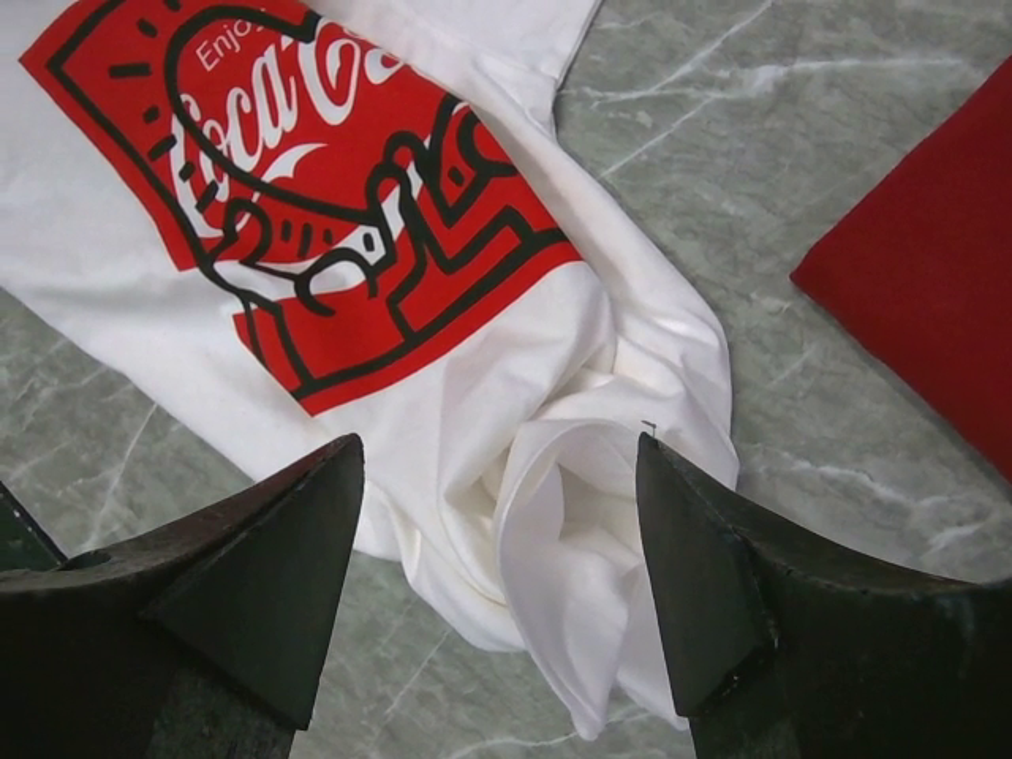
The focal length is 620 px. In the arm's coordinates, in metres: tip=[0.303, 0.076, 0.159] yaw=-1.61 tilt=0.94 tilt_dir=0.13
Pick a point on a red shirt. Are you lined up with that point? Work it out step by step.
Red shirt: at (933, 269)
Where the gripper would land, going straight down: (549, 439)
Offset right in the picture ≈ 0.141 m
Offset up in the picture ≈ 0.065 m
Picture right, in the arm's axes = (cos(yaw), sin(yaw)) = (cos(-1.61), sin(-1.61)) = (-0.039, -0.999)
Picture up, in the arm's axes = (-sin(yaw), cos(yaw)) = (0.999, -0.039)
Move = offset right × picture right + offset up × picture up = 0.141 × (-0.039, -0.999) + 0.065 × (0.999, -0.039) = (0.059, -0.143) m
Target = tip + move = (0.303, 0.076) + (0.059, -0.143) = (0.362, -0.067) m
Distance to move = √(0.059² + (-0.143)²) = 0.155 m
Lined up (within 0.02 m)? 0.155 ≥ 0.02, so no
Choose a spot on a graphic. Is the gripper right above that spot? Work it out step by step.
Graphic: at (299, 206)
Where the gripper would land, going straight down: (549, 439)
Offset right in the picture ≈ -0.139 m
Offset up in the picture ≈ 0.113 m
Picture right, in the arm's axes = (cos(yaw), sin(yaw)) = (cos(-1.61), sin(-1.61)) = (-0.039, -0.999)
Picture up, in the arm's axes = (-sin(yaw), cos(yaw)) = (0.999, -0.039)
Move = offset right × picture right + offset up × picture up = -0.139 × (-0.039, -0.999) + 0.113 × (0.999, -0.039) = (0.118, 0.134) m
Target = tip + move = (0.303, 0.076) + (0.118, 0.134) = (0.421, 0.210) m
Distance to move = √(0.118² + 0.134²) = 0.179 m
Lined up (within 0.02 m)? 0.179 ≥ 0.02, so no
